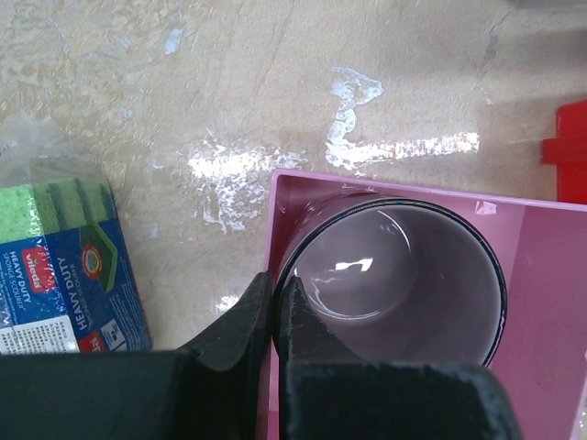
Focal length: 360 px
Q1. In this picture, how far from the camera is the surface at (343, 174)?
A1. 219 mm

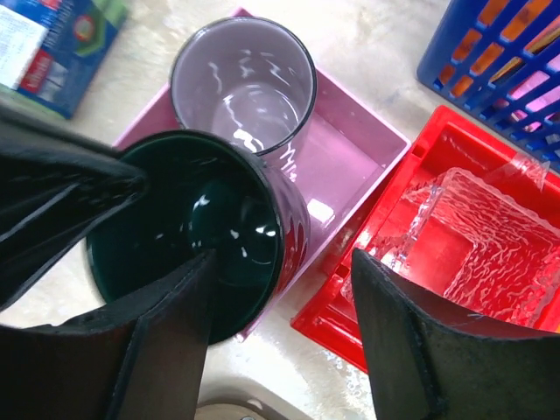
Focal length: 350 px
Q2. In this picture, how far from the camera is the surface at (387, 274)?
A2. 110 mm

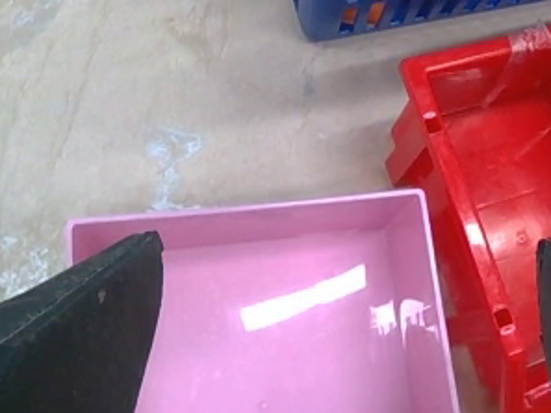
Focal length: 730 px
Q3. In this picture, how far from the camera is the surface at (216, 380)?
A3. 358 mm

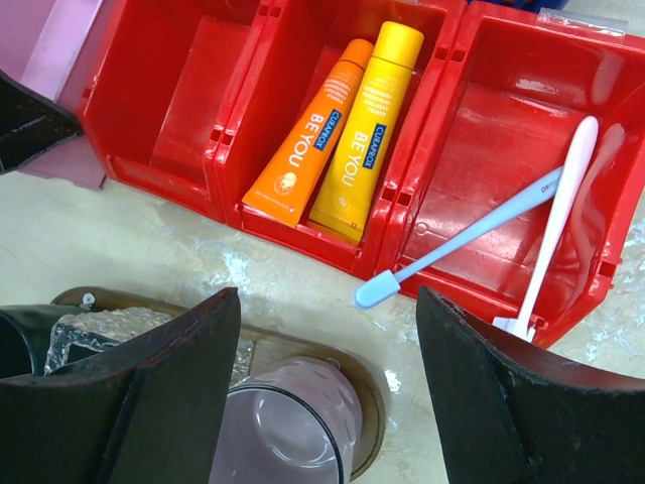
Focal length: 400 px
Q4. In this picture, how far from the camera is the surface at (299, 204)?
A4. 272 mm

